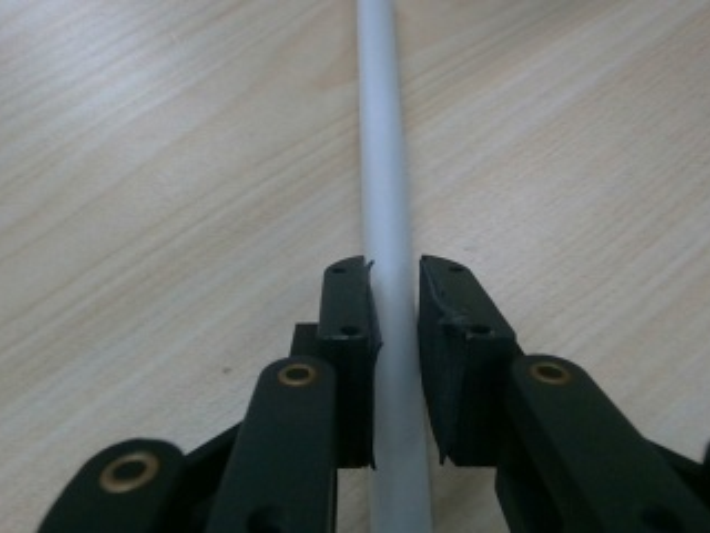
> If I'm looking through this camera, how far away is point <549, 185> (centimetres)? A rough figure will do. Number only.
13
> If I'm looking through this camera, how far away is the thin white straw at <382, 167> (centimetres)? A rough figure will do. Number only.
13
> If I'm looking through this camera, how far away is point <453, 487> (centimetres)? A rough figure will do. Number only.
8
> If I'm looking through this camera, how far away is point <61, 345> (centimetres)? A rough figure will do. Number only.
12
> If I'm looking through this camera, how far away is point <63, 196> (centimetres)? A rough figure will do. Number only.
14
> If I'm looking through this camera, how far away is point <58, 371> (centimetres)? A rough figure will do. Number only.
12
